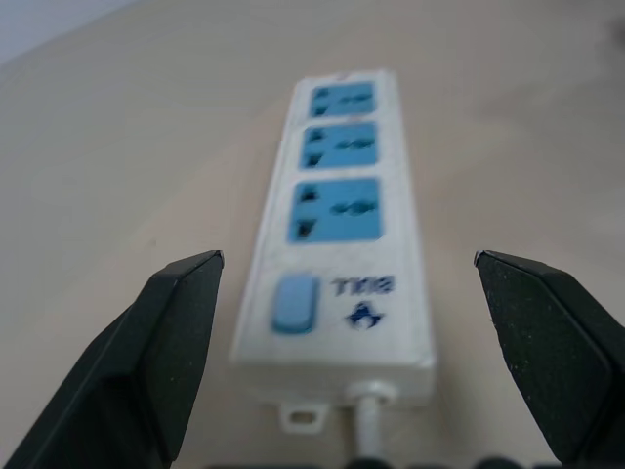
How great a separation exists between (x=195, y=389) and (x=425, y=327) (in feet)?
0.196

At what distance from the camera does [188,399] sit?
7.7 centimetres

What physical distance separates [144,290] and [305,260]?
0.190 feet

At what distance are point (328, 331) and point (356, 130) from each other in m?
0.100

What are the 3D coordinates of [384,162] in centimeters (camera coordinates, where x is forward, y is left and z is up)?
(15.3, -2.8, 2.9)

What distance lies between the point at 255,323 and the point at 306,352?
1.8 centimetres

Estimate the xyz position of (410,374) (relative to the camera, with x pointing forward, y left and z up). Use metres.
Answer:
(0.101, -0.026, -0.036)

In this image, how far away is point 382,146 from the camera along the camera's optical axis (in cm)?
16.1

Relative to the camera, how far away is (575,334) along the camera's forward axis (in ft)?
0.214

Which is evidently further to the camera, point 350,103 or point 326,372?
point 350,103

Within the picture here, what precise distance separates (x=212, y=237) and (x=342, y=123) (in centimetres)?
8.3

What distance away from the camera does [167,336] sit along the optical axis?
6.8 centimetres

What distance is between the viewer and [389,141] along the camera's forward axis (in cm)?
16.3

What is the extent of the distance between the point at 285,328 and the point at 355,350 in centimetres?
2.0

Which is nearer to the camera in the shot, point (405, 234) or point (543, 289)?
point (543, 289)

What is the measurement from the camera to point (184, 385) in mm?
75

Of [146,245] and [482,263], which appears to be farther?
[146,245]

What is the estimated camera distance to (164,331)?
67mm

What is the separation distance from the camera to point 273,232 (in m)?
0.135

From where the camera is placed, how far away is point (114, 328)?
0.221 ft

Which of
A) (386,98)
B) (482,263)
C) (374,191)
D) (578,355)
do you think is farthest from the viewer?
(386,98)

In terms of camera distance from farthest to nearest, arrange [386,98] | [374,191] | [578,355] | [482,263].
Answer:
[386,98], [374,191], [482,263], [578,355]

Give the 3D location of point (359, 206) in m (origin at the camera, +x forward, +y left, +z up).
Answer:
(0.141, -0.017, 0.011)
